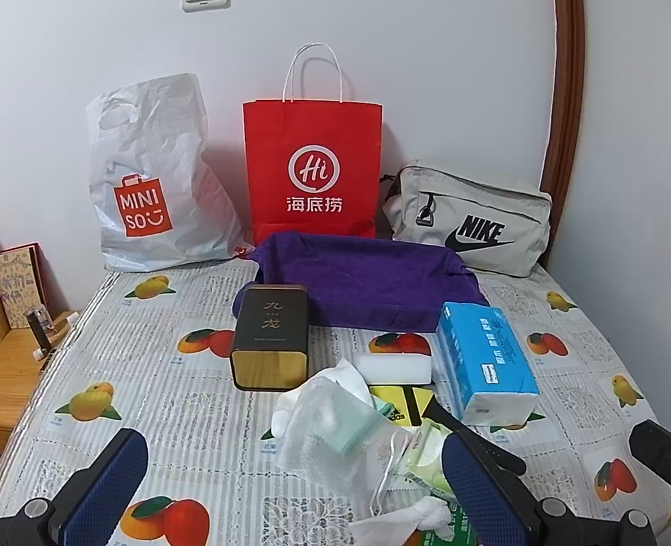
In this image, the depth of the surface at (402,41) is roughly 60 centimetres.
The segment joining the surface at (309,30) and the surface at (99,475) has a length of 73 centimetres.
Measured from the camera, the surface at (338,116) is 54 centimetres away.
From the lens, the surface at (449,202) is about 63 centimetres away.
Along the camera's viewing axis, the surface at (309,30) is 57 centimetres out.
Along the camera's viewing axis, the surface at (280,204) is 61 centimetres out.
